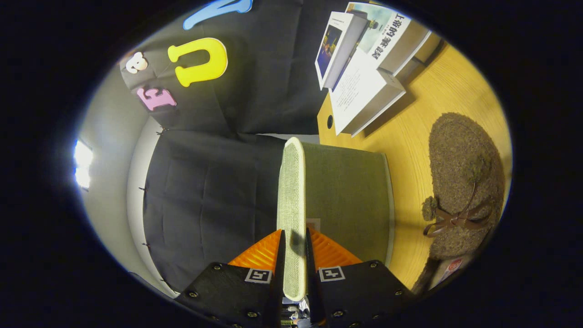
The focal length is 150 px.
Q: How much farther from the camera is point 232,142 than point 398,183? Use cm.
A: 79.3 cm
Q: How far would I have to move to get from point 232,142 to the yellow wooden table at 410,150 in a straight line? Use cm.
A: 105.4 cm
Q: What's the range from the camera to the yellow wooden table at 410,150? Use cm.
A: 17.8 cm
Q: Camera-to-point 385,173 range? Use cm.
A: 22.4 cm
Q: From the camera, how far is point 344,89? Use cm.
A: 24.0 cm
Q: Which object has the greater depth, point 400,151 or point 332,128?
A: point 332,128
